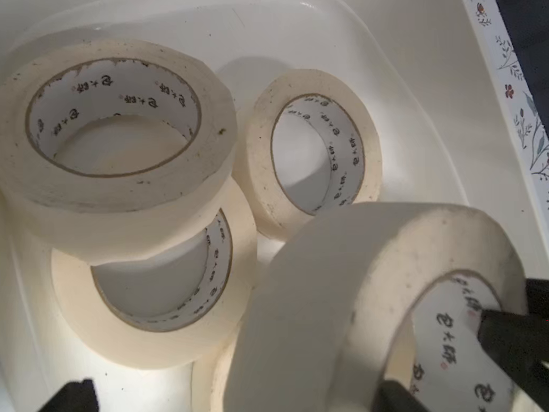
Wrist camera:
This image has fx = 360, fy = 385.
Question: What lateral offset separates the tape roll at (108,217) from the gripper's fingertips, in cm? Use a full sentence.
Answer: Laterally, the tape roll at (108,217) lies away from the gripper tips by 4.9 cm to the left.

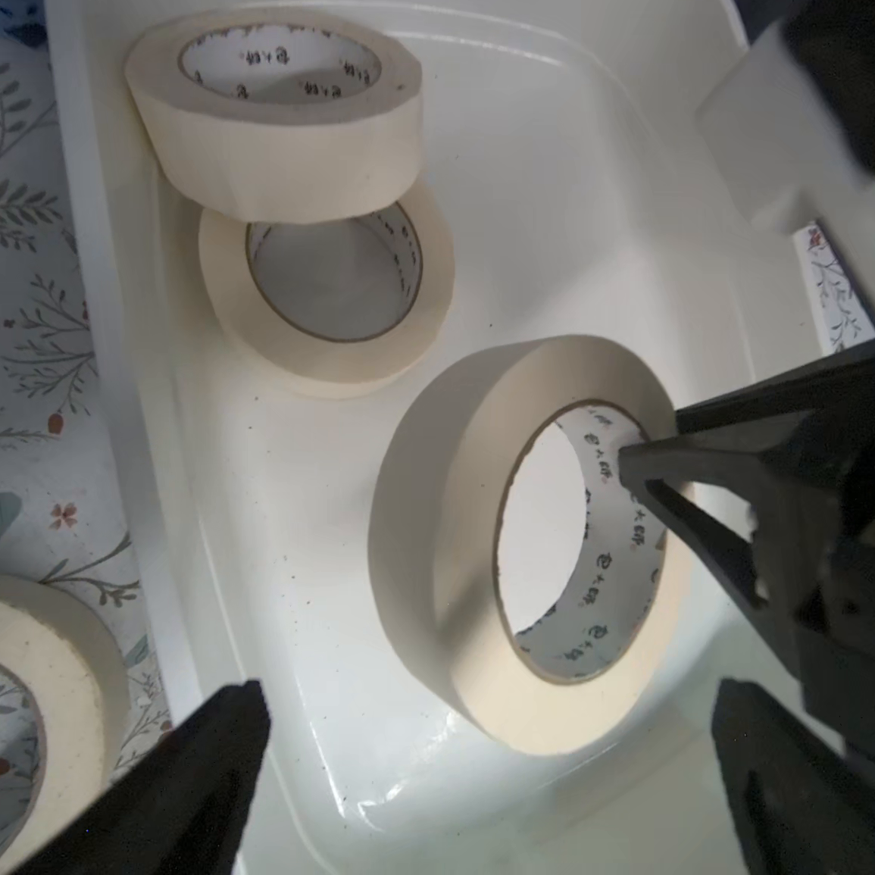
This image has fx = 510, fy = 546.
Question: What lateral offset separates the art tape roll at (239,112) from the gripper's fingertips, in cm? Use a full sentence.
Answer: Laterally, the art tape roll at (239,112) lies away from the gripper tips by 8.8 cm to the left.

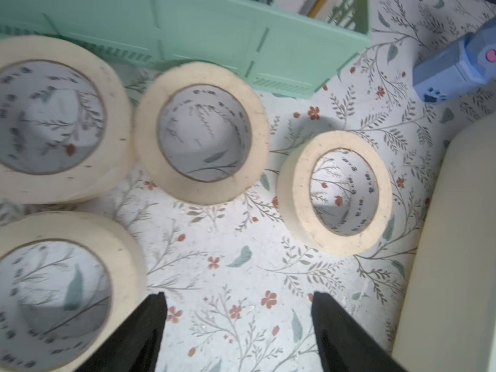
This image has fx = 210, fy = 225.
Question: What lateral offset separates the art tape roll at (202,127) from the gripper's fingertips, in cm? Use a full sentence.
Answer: Laterally, the art tape roll at (202,127) lies away from the gripper tips by 3.4 cm to the left.

